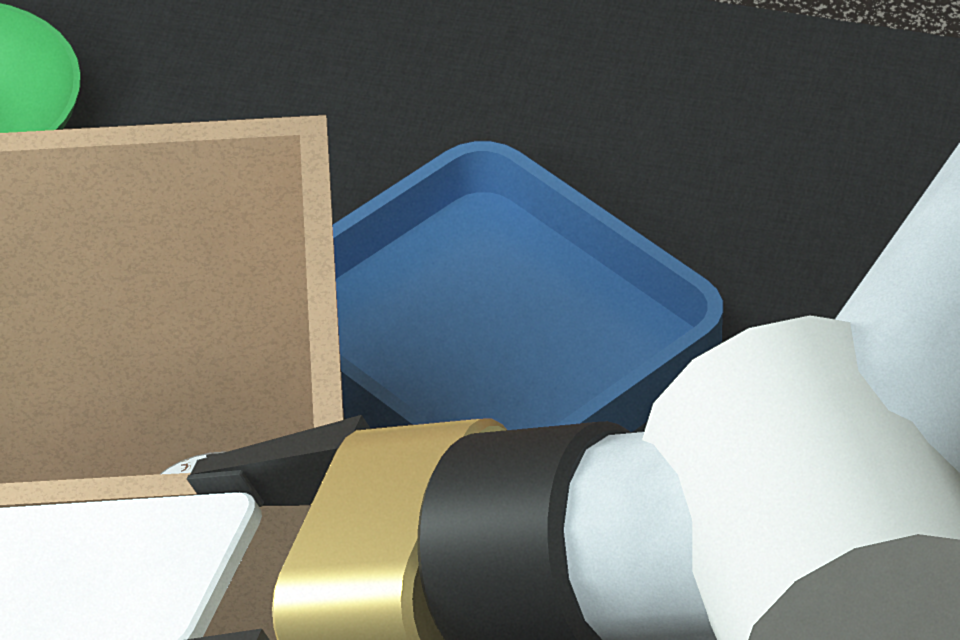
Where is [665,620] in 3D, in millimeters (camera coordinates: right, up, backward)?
(55, -89, -1264)

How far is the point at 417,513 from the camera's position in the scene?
1310mm

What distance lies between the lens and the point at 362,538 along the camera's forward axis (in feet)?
4.309

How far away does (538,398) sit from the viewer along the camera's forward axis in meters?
1.865

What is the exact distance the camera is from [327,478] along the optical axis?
134.4 cm

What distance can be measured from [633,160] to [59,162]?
15.35 inches

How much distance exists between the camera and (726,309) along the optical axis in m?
1.907

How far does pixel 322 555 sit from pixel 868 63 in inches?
30.33

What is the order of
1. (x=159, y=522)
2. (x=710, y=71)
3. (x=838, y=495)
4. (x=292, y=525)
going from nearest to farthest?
(x=838, y=495), (x=159, y=522), (x=292, y=525), (x=710, y=71)

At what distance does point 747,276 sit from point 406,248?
6.09 inches

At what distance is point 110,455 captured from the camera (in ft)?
5.852

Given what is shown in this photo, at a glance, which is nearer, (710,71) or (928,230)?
(928,230)

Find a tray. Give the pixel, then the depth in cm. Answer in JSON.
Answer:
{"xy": [508, 301], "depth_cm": 190.9}

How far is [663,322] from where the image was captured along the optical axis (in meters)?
1.897

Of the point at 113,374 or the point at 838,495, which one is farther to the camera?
the point at 113,374

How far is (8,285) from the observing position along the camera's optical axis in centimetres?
171.2

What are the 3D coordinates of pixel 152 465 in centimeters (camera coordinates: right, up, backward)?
(-13.7, -6.1, -179.0)

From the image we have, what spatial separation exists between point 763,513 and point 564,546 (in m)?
0.077
